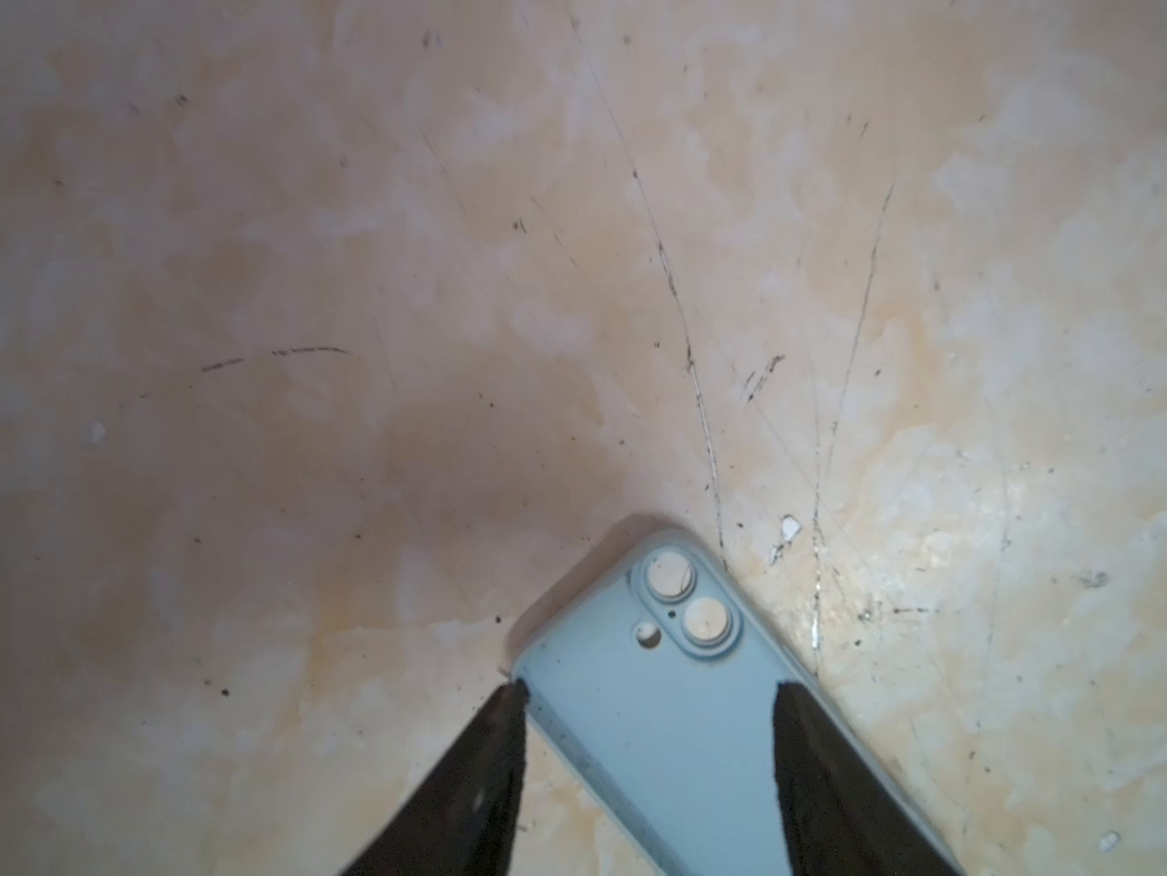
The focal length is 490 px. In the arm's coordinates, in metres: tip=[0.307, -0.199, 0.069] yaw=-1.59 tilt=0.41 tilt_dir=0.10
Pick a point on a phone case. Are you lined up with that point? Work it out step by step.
Phone case: pixel (650, 709)
Spot straight below the gripper: (655, 595)
Offset right in the image ≈ -0.001 m
Offset up in the image ≈ -0.036 m
Image right, in the arm's axes = (cos(yaw), sin(yaw)) = (cos(-1.59), sin(-1.59)) = (-0.019, -1.000)
Image up, in the arm's axes = (-sin(yaw), cos(yaw)) = (1.000, -0.019)
Move = offset right × image right + offset up × image up = -0.001 × (-0.019, -1.000) + (-0.036) × (1.000, -0.019) = (-0.036, 0.002) m
New position = tip + move = (0.307, -0.199) + (-0.036, 0.002) = (0.271, -0.197) m
Distance to move = √((-0.036)² + 0.002²) = 0.036 m
Lined up (within 0.02 m)? 0.036 ≥ 0.02, so no
